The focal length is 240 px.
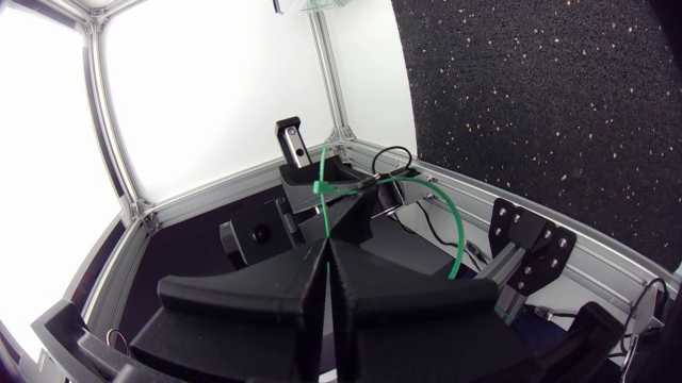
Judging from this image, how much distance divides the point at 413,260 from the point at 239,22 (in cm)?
165.2

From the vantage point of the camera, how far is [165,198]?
66.7 centimetres

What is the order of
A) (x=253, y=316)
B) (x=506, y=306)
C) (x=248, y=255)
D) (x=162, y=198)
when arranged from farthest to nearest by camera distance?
(x=162, y=198) > (x=506, y=306) > (x=248, y=255) > (x=253, y=316)

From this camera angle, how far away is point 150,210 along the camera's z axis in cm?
61.0

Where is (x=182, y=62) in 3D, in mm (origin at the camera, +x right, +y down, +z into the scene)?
(-454, -360, 577)

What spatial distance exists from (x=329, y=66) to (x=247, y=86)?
10.71 inches

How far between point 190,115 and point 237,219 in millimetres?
619

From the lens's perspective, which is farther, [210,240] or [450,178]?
[210,240]

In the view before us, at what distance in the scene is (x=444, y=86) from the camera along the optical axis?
0.374m

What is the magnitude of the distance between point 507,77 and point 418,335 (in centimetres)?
36.3

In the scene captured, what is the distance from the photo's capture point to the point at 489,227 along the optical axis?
35.6 cm

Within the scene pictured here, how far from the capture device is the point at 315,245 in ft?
0.311

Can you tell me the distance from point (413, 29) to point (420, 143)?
0.241 m

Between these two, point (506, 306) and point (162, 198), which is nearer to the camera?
point (506, 306)

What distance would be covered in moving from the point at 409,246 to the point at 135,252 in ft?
5.341

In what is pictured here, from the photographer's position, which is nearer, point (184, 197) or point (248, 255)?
point (248, 255)

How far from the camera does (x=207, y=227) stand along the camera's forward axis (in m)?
2.328

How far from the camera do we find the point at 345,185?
11.5cm

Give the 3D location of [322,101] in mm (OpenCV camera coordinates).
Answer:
(-30, -266, 797)

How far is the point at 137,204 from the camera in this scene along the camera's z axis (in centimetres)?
58.6

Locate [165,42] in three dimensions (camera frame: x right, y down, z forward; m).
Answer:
(-0.511, -0.426, 0.528)

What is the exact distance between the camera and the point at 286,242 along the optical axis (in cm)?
19.6

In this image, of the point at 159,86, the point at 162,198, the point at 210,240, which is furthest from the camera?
the point at 210,240
